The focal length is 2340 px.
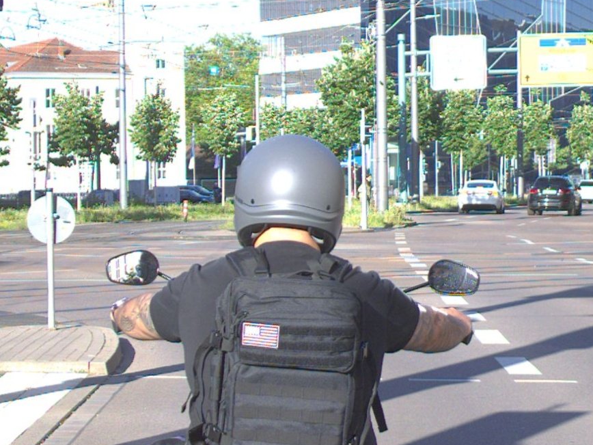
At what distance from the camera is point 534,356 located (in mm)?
19437

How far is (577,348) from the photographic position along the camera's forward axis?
2018 centimetres

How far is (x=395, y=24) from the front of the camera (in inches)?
2913

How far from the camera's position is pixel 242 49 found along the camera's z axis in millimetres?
74794
